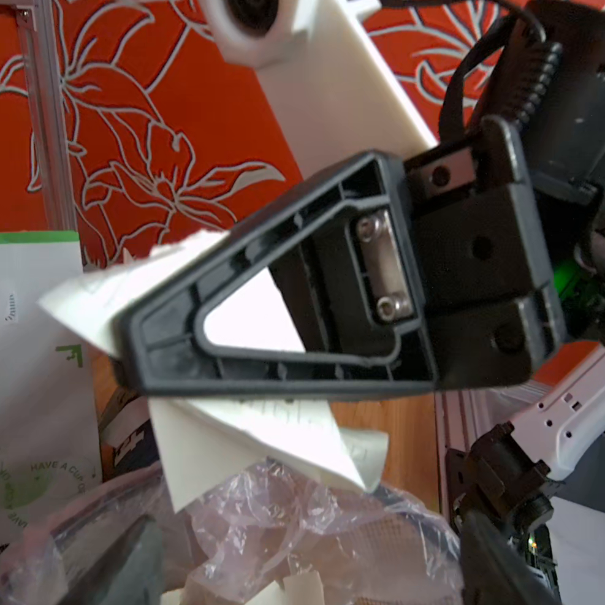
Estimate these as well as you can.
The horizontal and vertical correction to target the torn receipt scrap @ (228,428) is 1.8 cm to the left and 2.6 cm up.
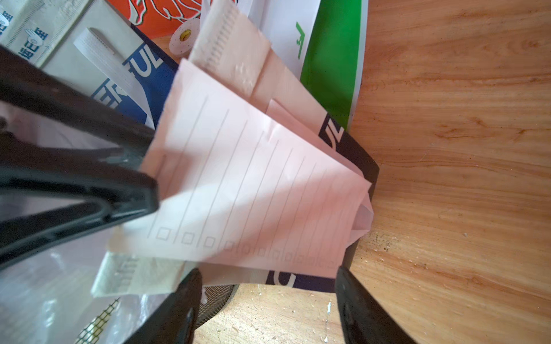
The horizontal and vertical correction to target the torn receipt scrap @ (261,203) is 0.5 cm to the left and 2.6 cm up.
